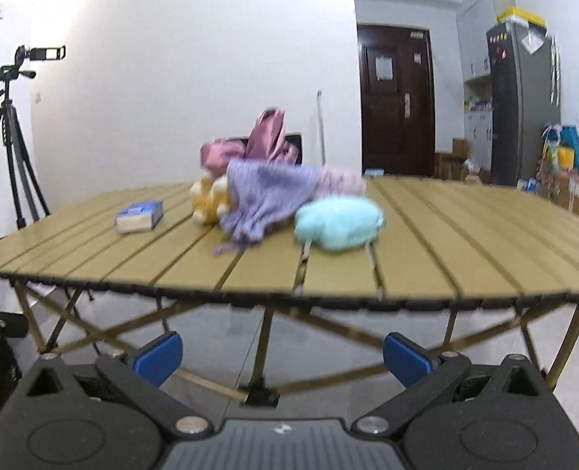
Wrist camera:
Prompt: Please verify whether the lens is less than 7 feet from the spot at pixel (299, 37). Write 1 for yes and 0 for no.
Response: 1

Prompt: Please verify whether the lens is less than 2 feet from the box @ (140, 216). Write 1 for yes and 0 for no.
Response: 1

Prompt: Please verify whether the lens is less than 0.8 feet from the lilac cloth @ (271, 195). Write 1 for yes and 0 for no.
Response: 0

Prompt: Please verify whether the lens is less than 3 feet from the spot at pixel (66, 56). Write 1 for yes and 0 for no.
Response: 0

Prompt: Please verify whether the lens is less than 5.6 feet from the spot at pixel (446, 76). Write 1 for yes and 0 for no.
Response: 0

